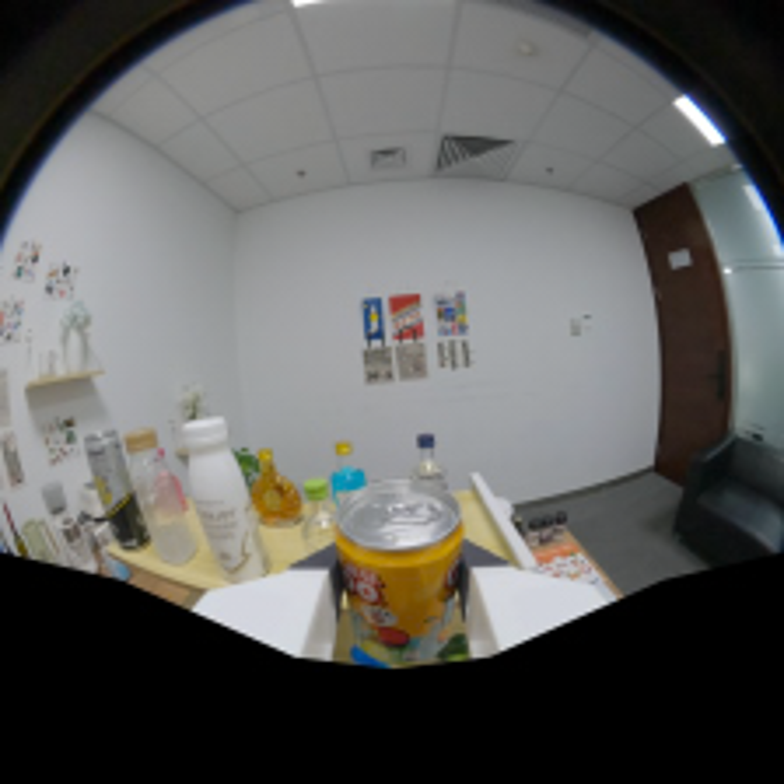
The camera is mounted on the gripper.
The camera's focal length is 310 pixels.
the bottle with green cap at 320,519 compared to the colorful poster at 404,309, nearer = The bottle with green cap
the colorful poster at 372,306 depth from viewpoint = 196.5 cm
